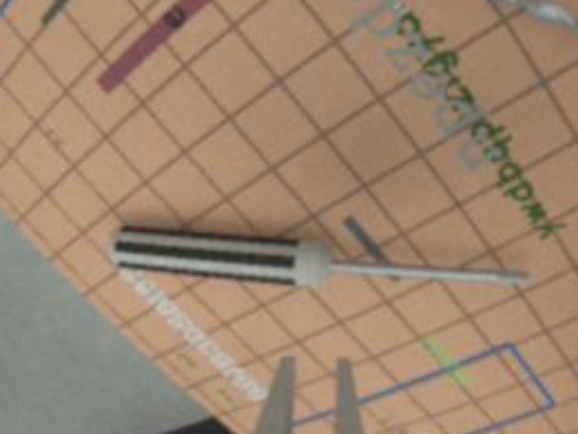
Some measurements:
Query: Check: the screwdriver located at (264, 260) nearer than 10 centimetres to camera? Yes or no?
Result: no
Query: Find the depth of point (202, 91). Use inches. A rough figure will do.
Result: Its depth is about 7 inches.
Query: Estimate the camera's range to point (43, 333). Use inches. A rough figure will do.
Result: Maybe 67 inches.
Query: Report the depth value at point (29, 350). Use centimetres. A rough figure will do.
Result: Close to 178 centimetres.
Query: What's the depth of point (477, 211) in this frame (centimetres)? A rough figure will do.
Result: 17 centimetres from the camera.
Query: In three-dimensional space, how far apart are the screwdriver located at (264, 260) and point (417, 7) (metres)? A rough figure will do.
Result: 0.09 metres
